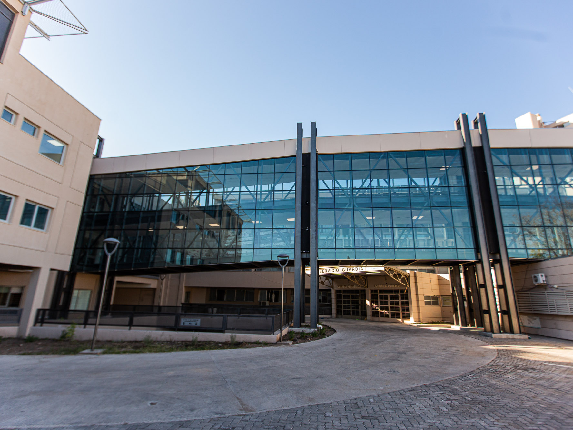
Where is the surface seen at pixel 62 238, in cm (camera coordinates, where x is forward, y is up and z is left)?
(1987, -148, 1427)

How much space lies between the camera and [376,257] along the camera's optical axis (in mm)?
19029

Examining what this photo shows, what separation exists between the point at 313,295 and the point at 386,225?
642 centimetres

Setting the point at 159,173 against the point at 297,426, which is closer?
the point at 297,426

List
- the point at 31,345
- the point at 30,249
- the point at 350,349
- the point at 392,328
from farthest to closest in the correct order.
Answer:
the point at 392,328 > the point at 30,249 > the point at 31,345 > the point at 350,349

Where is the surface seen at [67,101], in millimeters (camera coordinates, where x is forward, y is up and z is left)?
(20541, 7526, 14441)

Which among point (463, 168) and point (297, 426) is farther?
point (463, 168)

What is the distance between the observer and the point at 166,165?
76.8ft

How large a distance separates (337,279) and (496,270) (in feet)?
59.8

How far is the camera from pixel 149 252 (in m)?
21.9

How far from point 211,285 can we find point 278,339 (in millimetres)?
21105

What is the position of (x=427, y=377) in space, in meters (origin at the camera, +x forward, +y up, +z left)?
(7.89, -4.25, -3.71)

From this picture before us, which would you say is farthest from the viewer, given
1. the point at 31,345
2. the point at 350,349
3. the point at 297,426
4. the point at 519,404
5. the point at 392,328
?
the point at 392,328

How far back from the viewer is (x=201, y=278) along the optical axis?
3391 cm

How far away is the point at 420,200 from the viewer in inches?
768

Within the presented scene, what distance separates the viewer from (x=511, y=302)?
17428 millimetres

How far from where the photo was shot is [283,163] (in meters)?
21.3

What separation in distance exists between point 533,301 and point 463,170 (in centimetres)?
909

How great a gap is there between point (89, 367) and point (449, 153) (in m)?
21.8

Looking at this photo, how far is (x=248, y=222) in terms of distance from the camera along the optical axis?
67.4ft

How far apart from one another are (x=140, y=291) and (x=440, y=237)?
93.1 feet

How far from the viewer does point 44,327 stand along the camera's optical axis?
17055 mm

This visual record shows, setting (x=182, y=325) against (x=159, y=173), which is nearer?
(x=182, y=325)
